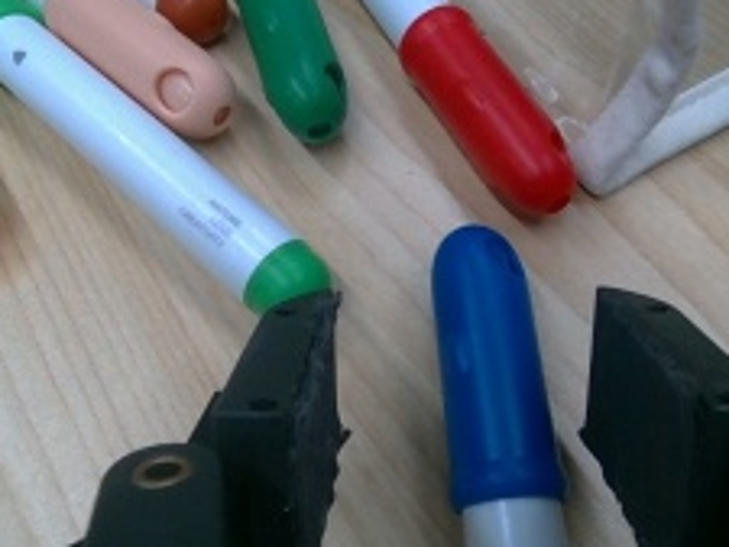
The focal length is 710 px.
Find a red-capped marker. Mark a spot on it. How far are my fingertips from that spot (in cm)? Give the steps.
Where the fingertips would meet: at (462, 348), depth: about 11.2 cm
Red-capped marker: at (507, 134), depth: about 13.1 cm
Forward = object depth - fingertip depth = 13.1 - 11.2 = 1.9 cm
Right of the fingertips: about 1.0 cm
Down from the fingertips: about -3.9 cm
Straight-line distance = sqrt(forward^2 + right^2 + down^2) = sqrt(1.9^2 + 1.0^2 + (-3.9)^2) = 4.5 cm
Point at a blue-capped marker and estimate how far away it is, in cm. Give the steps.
Location: (500, 438)
Edges: (450, 462), (556, 449)
Apparent size = sqrt((556 - 450)^2 + (462 - 449)^2) = 107 px
Actual size: about 1.6 cm
Distance = focal length * actual size / apparent size = 710 * 1.6 / 107 = 10.6 cm
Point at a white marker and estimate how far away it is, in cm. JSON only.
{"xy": [267, 267], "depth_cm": 11.8}
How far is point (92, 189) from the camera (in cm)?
14.0
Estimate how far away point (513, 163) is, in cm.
13.1
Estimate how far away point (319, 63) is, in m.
0.137
